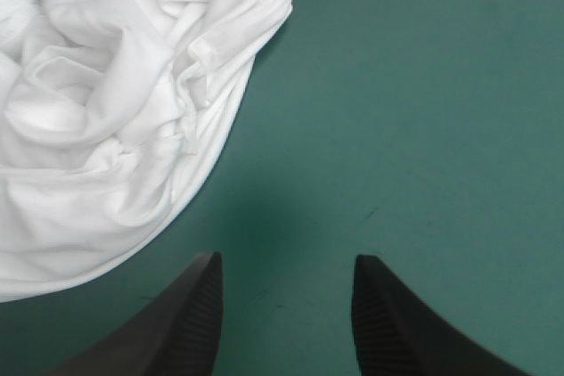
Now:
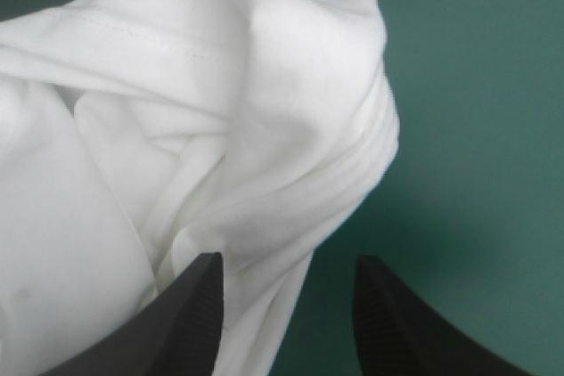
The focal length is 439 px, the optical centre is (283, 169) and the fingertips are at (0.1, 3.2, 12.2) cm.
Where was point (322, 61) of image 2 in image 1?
out of view
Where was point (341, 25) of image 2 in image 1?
out of view
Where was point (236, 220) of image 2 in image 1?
[217, 35]
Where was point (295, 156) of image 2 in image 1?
out of view
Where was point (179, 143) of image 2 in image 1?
[178, 8]
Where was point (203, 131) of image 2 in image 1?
out of view
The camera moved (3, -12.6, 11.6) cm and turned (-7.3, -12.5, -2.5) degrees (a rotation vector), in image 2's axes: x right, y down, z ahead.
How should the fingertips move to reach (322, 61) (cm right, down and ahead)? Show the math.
Same point in image 1: out of view, so can't triangulate
Estimated depth ≈ 11.6 cm
Right of the camera = (x − centre x) × depth ÷ focal length = (322 − 283) × 11.6 ÷ 439 = 1.0 cm
Down from the camera = (y − centre y) × depth ÷ focal length = (61 − 169) × 11.6 ÷ 439 = -2.9 cm
From the fingertips = (right, down, depth) − fingertips = (1.0, -2.9, 11.6) − (0.1, 3.2, 12.2) = (0.9, -6.1, -0.6) cm
Between the fingers? no
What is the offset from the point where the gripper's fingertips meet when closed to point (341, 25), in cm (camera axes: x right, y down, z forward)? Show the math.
Same point in image 1: out of view, so can't triangulate
Estimated depth ≈ 11.8 cm
Right of the camera = (x − centre x) × depth ÷ focal length = (341 − 283) × 11.8 ÷ 439 = 1.6 cm
Down from the camera = (y − centre y) × depth ÷ focal length = (25 − 169) × 11.8 ÷ 439 = -3.9 cm
From the fingertips = (right, down, depth) − fingertips = (1.6, -3.9, 11.8) − (0.1, 3.2, 12.2) = (1.5, -7.1, -0.4) cm
Between the fingers? no
